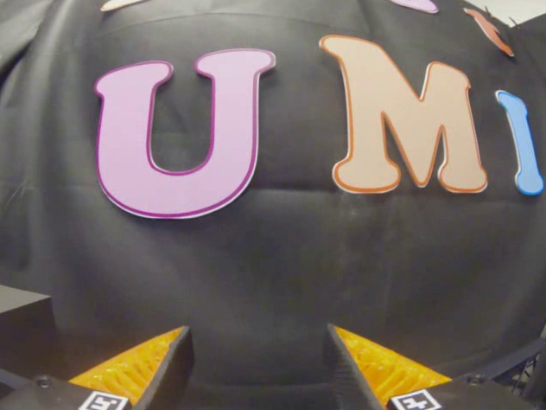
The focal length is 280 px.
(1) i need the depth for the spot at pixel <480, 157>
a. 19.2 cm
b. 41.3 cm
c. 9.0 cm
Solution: b.
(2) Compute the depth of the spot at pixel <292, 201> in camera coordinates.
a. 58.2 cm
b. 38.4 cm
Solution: b.
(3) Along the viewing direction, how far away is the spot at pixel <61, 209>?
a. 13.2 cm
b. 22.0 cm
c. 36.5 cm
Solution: c.
